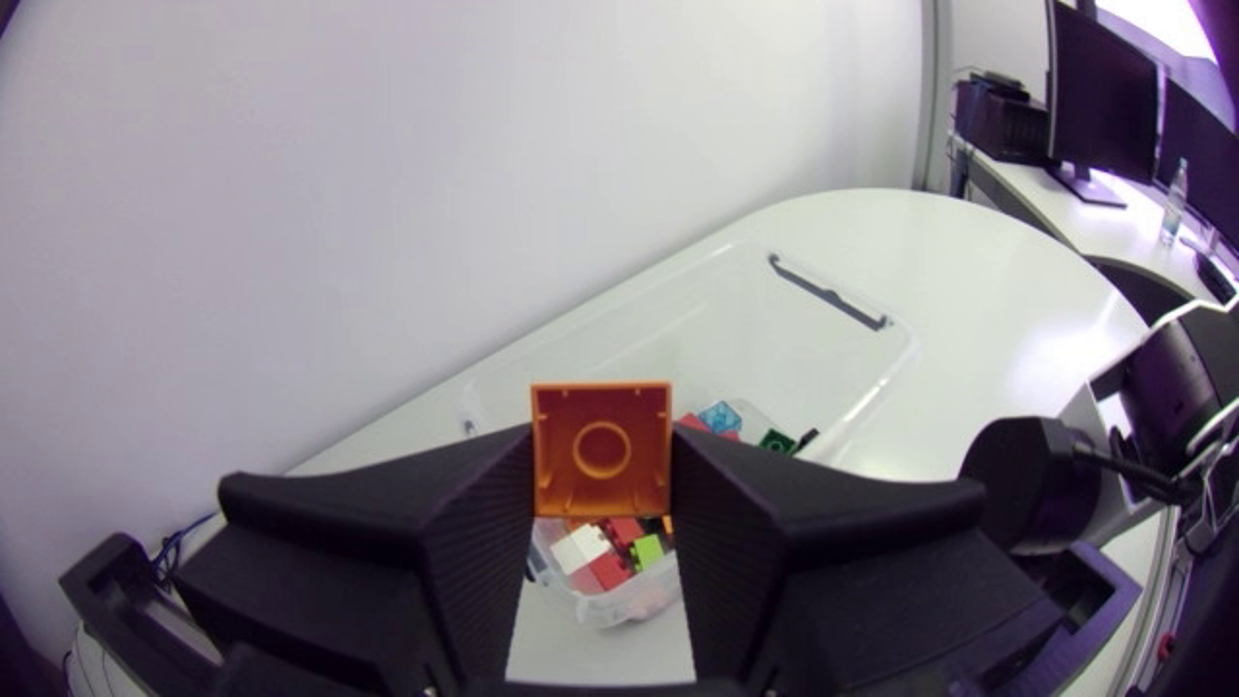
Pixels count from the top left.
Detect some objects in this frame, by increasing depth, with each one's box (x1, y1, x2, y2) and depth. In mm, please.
red toy block: [589, 552, 633, 591], 303 mm
lime green toy block: [631, 534, 664, 571], 310 mm
red toy block: [602, 517, 645, 550], 326 mm
clear plastic box: [461, 242, 916, 625], 400 mm

